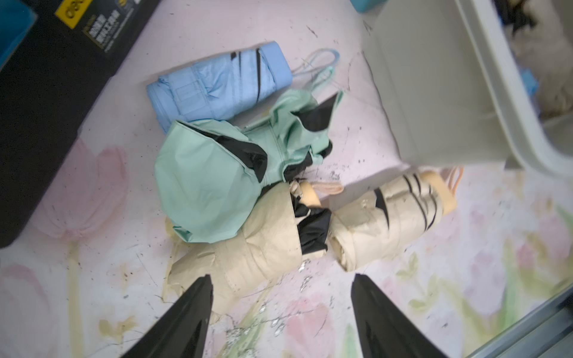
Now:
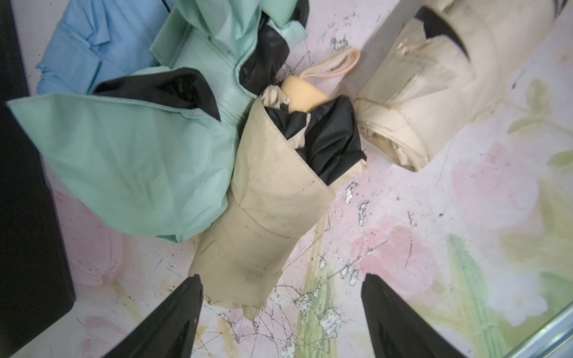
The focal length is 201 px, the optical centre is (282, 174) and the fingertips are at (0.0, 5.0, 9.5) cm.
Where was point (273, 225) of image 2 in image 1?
[262, 262]
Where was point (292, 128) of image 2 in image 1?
[298, 212]
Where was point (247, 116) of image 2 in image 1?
[272, 187]
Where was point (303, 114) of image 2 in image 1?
[306, 208]
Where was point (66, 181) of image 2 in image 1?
[158, 168]
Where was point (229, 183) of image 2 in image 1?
[244, 221]
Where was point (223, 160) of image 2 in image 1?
[249, 206]
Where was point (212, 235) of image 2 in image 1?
[213, 248]
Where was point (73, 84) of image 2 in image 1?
[179, 104]
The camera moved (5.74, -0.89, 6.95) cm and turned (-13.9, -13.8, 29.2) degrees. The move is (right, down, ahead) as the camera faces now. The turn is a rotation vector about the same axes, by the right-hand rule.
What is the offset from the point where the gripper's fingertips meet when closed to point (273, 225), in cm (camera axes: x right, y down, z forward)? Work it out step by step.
Same point in image 1: (262, 262)
Lens distortion: small
Corrected for the turn = (262, 262) rotated by (13.9, 13.8, -29.2) degrees = (340, 199)
Parallax in x = 340 − 273 = 67 px
Pixels from centre = 340 − 282 = 58 px
Depth = (focal length × move right − pixels from centre × move ahead) / parallax = (201 × 5.74 − 58 × 6.95) / 67 = (1153.74 − 403.1) / 67 = 750.64 / 67 = 11.2 cm
Right of the camera ≈ -0.5 cm
Down from the camera ≈ 2.6 cm
From the fingertips = (right, down, depth) − fingertips = (-0.5, 2.6, 11.2) − (0.0, 5.0, 9.5) = (-0.5, -2.4, 1.7) cm
Between the fingers? no
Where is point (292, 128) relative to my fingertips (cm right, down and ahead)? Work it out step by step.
Same point in image 1: (298, 212)
Lens distortion: small
Corrected for the turn = (298, 212) rotated by (13.9, 13.8, -29.2) degrees = (351, 140)
Parallax in x = 351 − 292 = 59 px
Pixels from centre = 351 − 282 = 69 px
Depth = (focal length × move right − pixels from centre × move ahead) / parallax = (201 × 5.74 − 69 × 6.95) / 59 = (1153.74 − 479.55) / 59 = 674.19 / 59 = 11.4 cm
Right of the camera ≈ 0.6 cm
Down from the camera ≈ -2.4 cm
From the fingertips = (right, down, depth) − fingertips = (0.6, -2.4, 11.4) − (0.0, 5.0, 9.5) = (0.6, -7.4, 1.9) cm
Between the fingers? no
